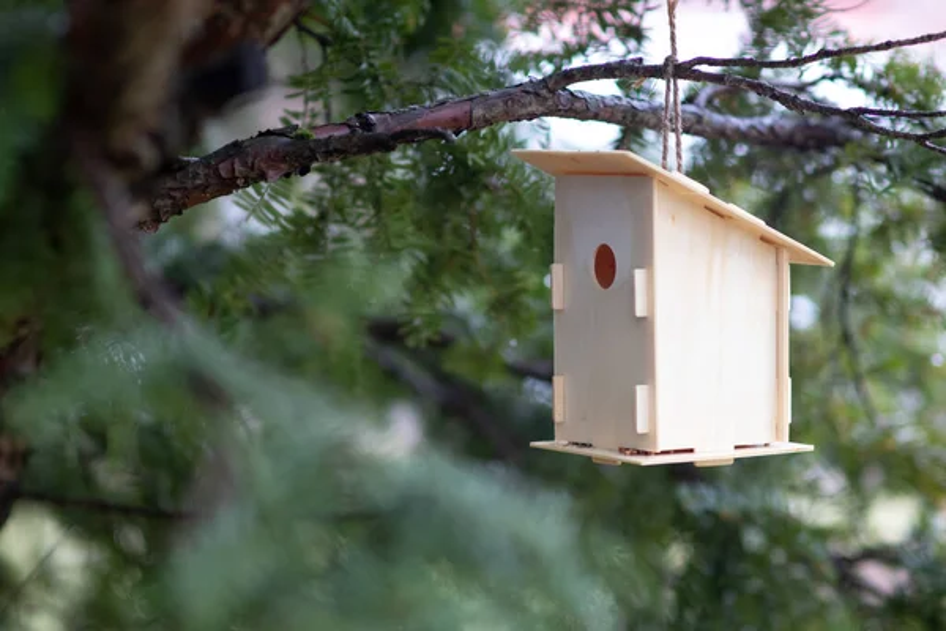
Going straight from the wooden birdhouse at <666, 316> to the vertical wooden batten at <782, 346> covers 4.4 in.
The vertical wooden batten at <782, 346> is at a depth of 40.2 in.
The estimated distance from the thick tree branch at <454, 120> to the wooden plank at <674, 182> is 5.5 in.
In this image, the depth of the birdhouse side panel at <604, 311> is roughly 38.7 in.
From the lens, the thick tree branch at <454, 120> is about 34.9 in away.
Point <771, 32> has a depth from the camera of 44.5 in.
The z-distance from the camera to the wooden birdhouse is 37.5 in.
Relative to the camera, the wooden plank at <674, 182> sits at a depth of 36.4 in.
